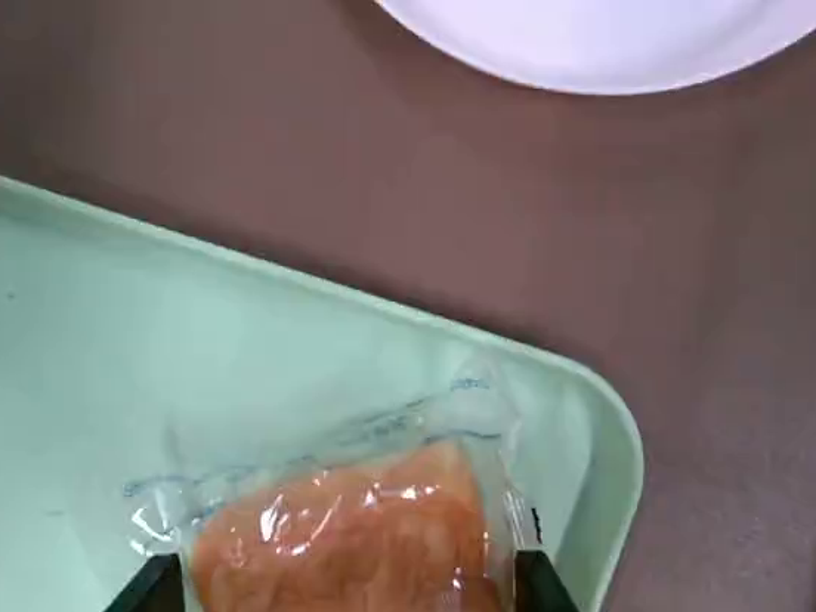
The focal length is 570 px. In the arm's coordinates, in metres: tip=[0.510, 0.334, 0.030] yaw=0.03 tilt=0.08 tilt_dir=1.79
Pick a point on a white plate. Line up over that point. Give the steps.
White plate: at (562, 45)
Going straight down, the gripper lands at: (353, 557)
Error right in the picture ≈ 0.061 m
Error up in the picture ≈ 0.145 m
Picture right, in the arm's axes = (cos(yaw), sin(yaw)) = (cos(0.03), sin(0.03)) = (1.000, 0.030)
Picture up, in the arm's axes = (-sin(yaw), cos(yaw)) = (-0.030, 1.000)
Move = error right · picture right + error up · picture up = 0.061 · (1.000, 0.030) + 0.145 · (-0.030, 1.000) = (0.057, 0.147) m
Target = tip + move = (0.510, 0.334) + (0.057, 0.147) = (0.567, 0.481) m
Length of the move = √(0.057² + 0.147²) = 0.158 m
Lined up before the move (within 0.02 m)? 0.158 ≥ 0.02, so no
